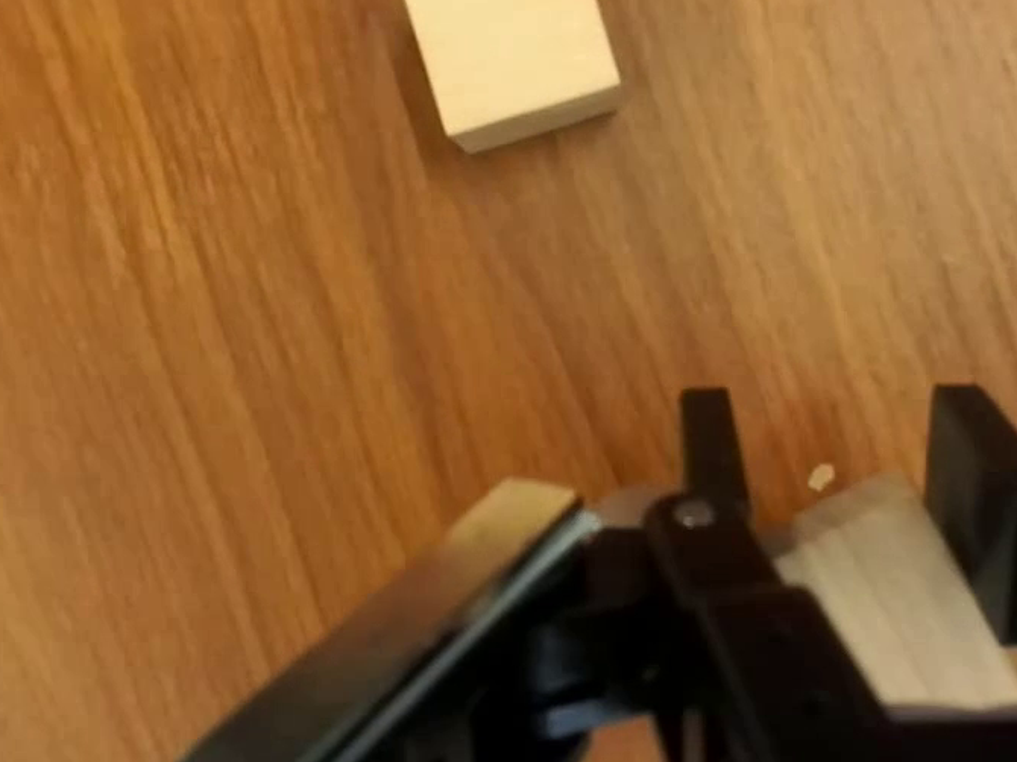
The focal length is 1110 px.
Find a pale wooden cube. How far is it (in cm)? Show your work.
Pixel: (506, 32)
Opposite edges: (424, 64), (602, 10)
Span in pixels = √((602 − 424)² + (64 − 10)²) = 186 px
Real span ≈ 3.1 cm
Depth = focal length × real span / span in pixels = 1110 × 3.1 / 186 = 18.5 cm
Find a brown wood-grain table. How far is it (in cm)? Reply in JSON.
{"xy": [141, 371], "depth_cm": 22.2}
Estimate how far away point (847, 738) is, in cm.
8.4
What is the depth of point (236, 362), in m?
0.222
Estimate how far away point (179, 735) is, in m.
0.223
